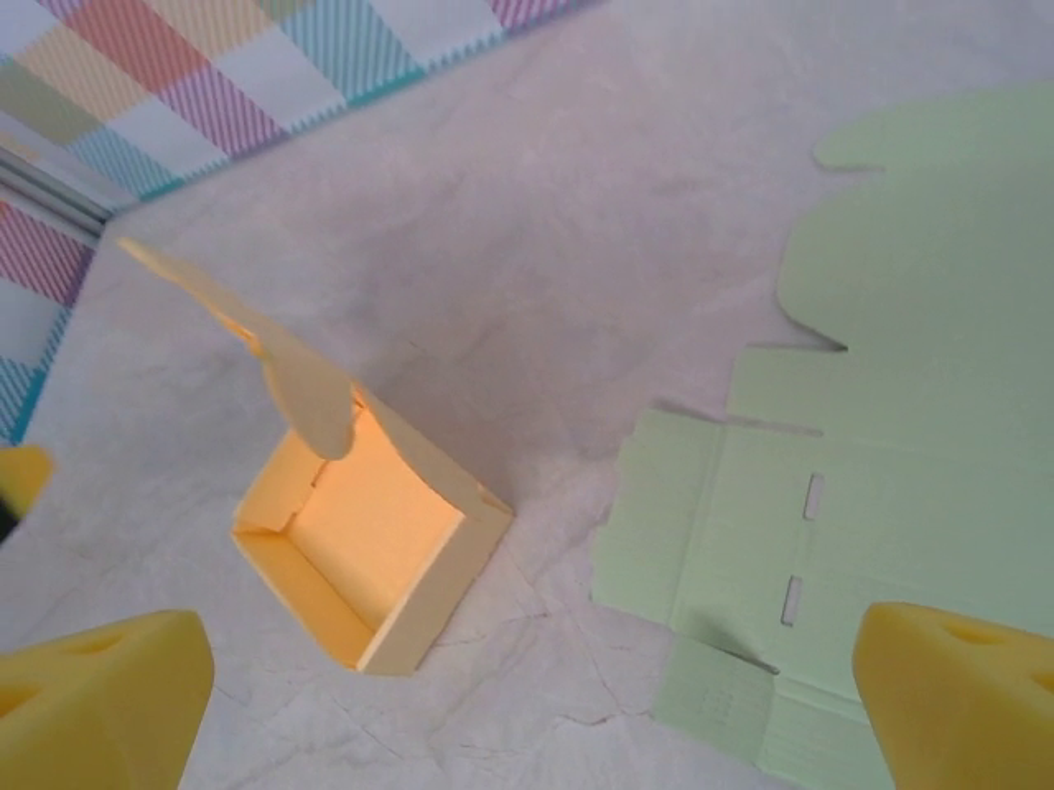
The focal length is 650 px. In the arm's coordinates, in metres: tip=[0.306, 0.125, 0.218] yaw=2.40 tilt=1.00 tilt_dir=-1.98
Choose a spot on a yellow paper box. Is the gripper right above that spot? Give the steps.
Yellow paper box: at (368, 530)
Where the gripper would land: (768, 685)
Offset right in the picture: about -0.217 m
Offset up in the picture: about 0.092 m
Picture right, in the arm's axes = (cos(yaw), sin(yaw)) = (cos(2.40), sin(2.40)) = (-0.737, 0.675)
Picture up, in the arm's axes = (-sin(yaw), cos(yaw)) = (-0.675, -0.737)
Move = offset right * picture right + offset up * picture up = -0.217 * (-0.737, 0.675) + 0.092 * (-0.675, -0.737) = (0.098, -0.214) m
Target = tip + move = (0.306, 0.125) + (0.098, -0.214) = (0.404, -0.089) m
Length of the move = sqrt(0.098^2 + (-0.214)^2) = 0.235 m
Lined up (within 0.02 m)? 0.235 >= 0.02, so no
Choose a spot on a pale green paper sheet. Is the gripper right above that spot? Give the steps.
Pale green paper sheet: at (924, 267)
Where the gripper would land: (768, 685)
Offset right in the picture: about 0.097 m
Offset up in the picture: about 0.168 m
Picture right, in the arm's axes = (cos(yaw), sin(yaw)) = (cos(2.40), sin(2.40)) = (-0.737, 0.675)
Picture up, in the arm's axes = (-sin(yaw), cos(yaw)) = (-0.675, -0.737)
Move = offset right * picture right + offset up * picture up = 0.097 * (-0.737, 0.675) + 0.168 * (-0.675, -0.737) = (-0.185, -0.058) m
Target = tip + move = (0.306, 0.125) + (-0.185, -0.058) = (0.121, 0.067) m
Length of the move = sqrt((-0.185)^2 + (-0.058)^2) = 0.194 m
Lined up (within 0.02 m)? 0.194 >= 0.02, so no
